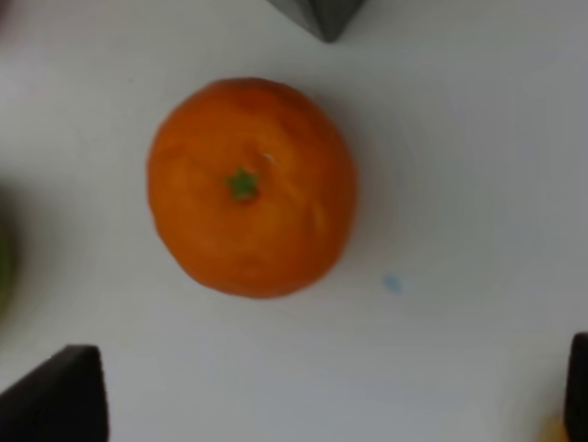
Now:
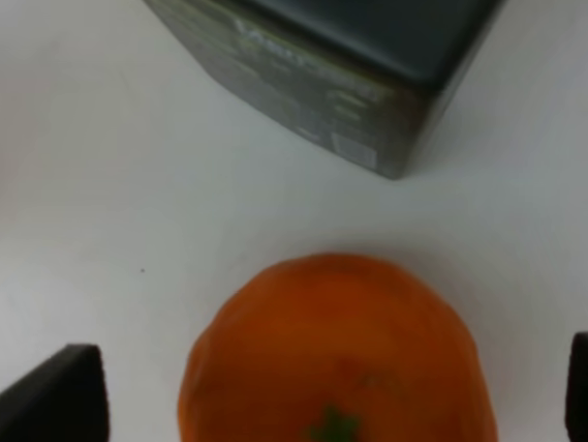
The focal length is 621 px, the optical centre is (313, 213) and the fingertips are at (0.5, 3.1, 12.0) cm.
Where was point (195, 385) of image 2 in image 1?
[157, 148]
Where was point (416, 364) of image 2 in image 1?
[298, 152]
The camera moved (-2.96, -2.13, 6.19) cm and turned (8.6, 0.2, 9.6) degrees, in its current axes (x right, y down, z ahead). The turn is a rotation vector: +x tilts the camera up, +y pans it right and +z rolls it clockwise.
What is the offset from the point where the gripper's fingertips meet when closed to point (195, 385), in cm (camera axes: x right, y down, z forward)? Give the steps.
Same point in image 1: (157, 148)
Lens distortion: small
Without the rotation = (157, 148) rotated by (-8.6, -0.2, -9.6) degrees = (154, 268)
Shift in y = 268 - 385 = -117 px
Pixels from centre = 268 - 213 = 55 px
Depth = (focal length * move down - pixels from centre * move ahead) / shift = (621 * (-2.13) - 55 * 6.19) / (-117) = (-1322.73 - 340.45) / (-117) = -1663.18 / (-117) = 14.2 cm
Right of the camera = (x - centre x) * depth / focal length = (195 - 313) * 14.2 / 621 = -2.7 cm
Down from the camera = (y - centre y) * depth / focal length = (385 - 213) * 14.2 / 621 = 3.9 cm
From the fingertips = (right, down, depth) - fingertips = (-2.7, 3.9, 14.2) - (0.5, 3.1, 12.0) = (-3.2, 0.8, 2.2) cm
Between the fingers? no
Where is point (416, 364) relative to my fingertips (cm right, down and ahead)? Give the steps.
Same point in image 1: (298, 152)
Lens distortion: small
Without the rotation = (298, 152) rotated by (-8.6, -0.2, -9.6) degrees = (294, 249)
Shift in x = 294 - 416 = -122 px
Pixels from centre = 294 - 313 = -19 px
Depth = (focal length * move right - pixels from centre * move ahead) / shift = (621 * (-2.96) - (-19) * 6.19) / (-122) = (-1838.16 - (-117.61)) / (-122) = -1720.55 / (-122) = 14.1 cm
Right of the camera = (x - centre x) * depth / focal length = (416 - 313) * 14.1 / 621 = 2.3 cm
Down from the camera = (y - centre y) * depth / focal length = (364 - 213) * 14.1 / 621 = 3.4 cm
From the fingertips = (right, down, depth) - fingertips = (2.3, 3.4, 14.1) - (0.5, 3.1, 12.0) = (1.8, 0.3, 2.1) cm
Between the fingers? no
